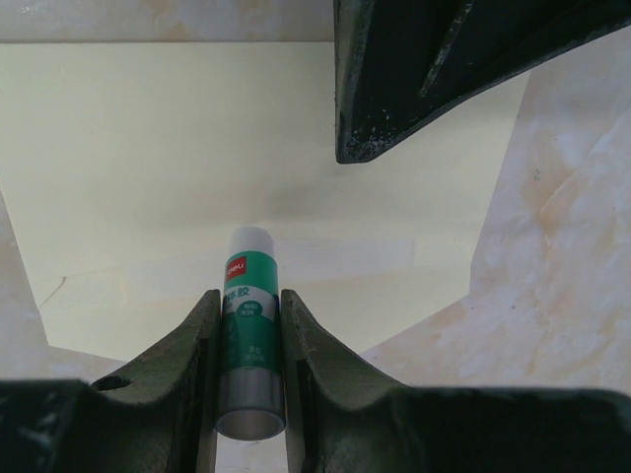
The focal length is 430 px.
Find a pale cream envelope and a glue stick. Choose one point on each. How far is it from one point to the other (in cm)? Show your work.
Pale cream envelope: pixel (161, 142), depth ≈ 16.7 cm
Glue stick: pixel (250, 389), depth ≈ 11.1 cm
Offset in the image plane ≈ 8.6 cm
Depth offset = 16.7 - 11.1 = 5.6 cm
Distance = √(offset in the image plane² + depth offset²) = √(8.6² + 5.6²) = 10.3 cm
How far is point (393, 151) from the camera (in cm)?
19.0
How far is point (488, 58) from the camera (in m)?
0.098
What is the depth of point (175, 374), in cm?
7.7
